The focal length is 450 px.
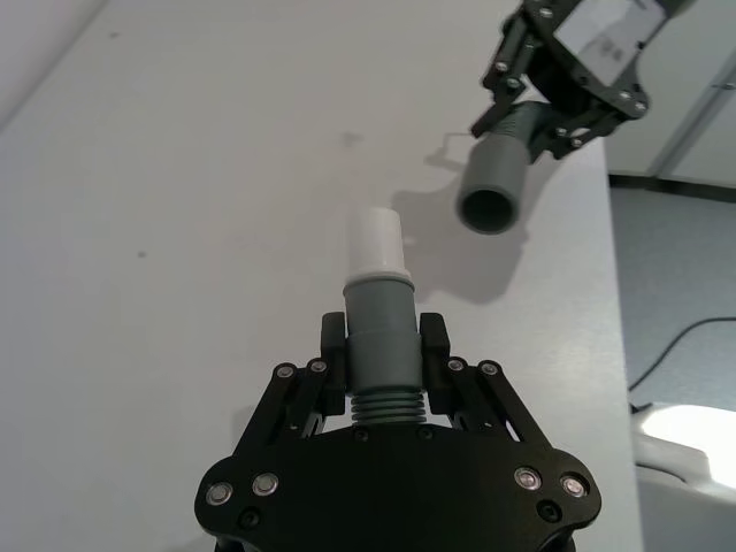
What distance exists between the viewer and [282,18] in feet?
1.611

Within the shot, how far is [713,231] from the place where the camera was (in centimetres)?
131.1

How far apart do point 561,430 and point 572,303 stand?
0.305ft

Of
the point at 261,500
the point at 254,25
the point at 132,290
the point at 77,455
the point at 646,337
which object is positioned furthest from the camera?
the point at 646,337

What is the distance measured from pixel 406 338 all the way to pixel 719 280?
1414 millimetres

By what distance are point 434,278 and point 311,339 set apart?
0.095 meters

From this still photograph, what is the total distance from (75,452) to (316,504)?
0.186 meters

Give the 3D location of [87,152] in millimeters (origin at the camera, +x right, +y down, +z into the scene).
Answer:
(-211, -95, 339)

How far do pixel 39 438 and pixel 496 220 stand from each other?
25.4cm

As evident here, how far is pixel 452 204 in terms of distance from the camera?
35.2 cm

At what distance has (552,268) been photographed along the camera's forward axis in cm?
32.6

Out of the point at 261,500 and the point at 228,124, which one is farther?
the point at 228,124

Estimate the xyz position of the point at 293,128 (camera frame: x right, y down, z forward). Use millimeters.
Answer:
(-62, -127, 384)

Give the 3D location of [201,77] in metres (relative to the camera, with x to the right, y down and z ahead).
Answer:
(-0.152, -0.184, 0.413)

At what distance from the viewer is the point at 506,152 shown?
0.235m

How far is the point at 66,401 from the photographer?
231 mm

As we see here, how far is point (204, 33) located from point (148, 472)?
42.4cm

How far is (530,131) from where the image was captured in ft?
0.827

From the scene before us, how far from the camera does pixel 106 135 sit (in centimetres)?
35.3

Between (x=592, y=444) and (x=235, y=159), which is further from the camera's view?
(x=235, y=159)

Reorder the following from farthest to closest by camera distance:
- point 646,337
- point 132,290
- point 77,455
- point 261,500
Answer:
point 646,337 → point 132,290 → point 77,455 → point 261,500

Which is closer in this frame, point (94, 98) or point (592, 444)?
point (592, 444)

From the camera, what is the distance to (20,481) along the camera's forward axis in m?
0.208
